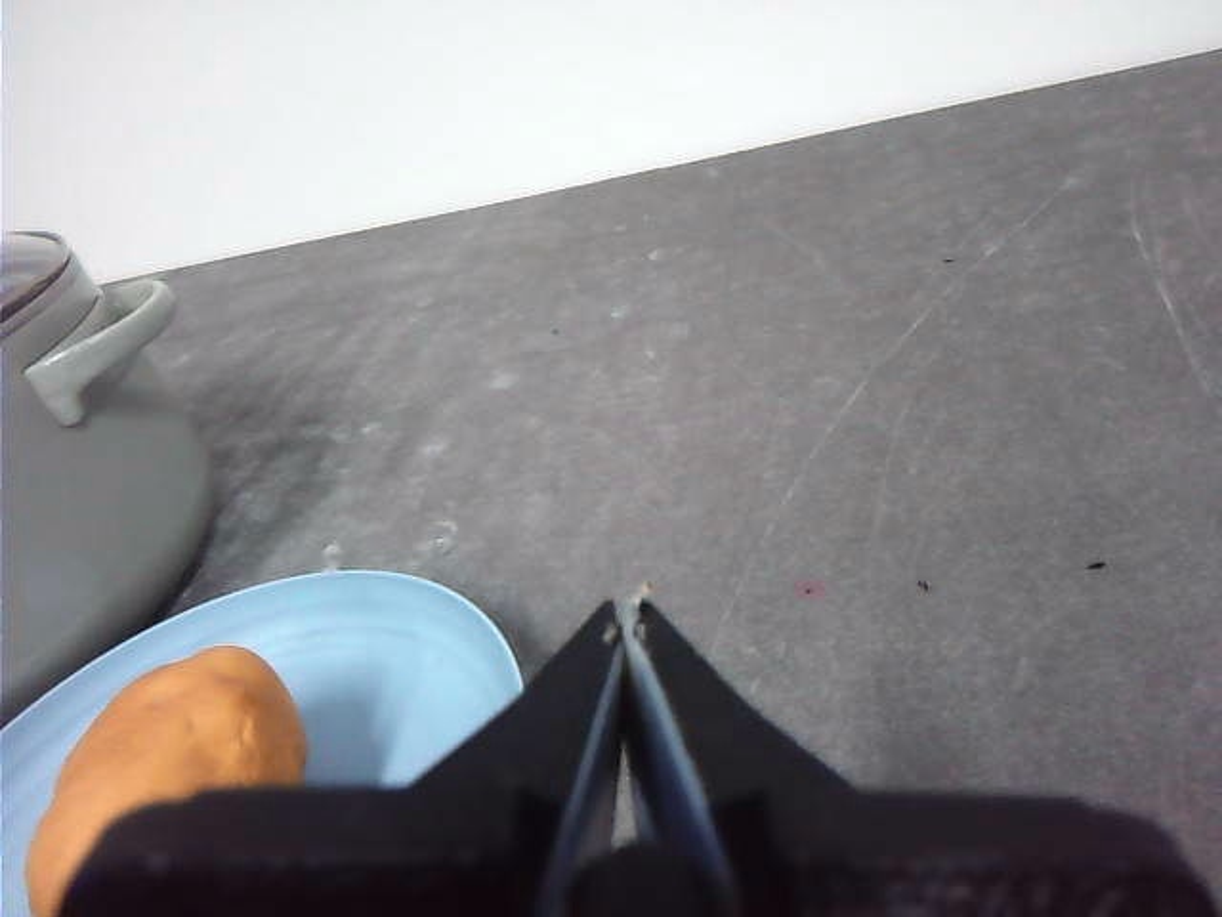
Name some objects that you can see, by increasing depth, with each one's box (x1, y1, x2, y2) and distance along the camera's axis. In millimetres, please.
orange bread roll: [27, 646, 306, 917], 229 mm
light blue plate: [0, 571, 521, 917], 302 mm
gray pot: [0, 233, 210, 720], 324 mm

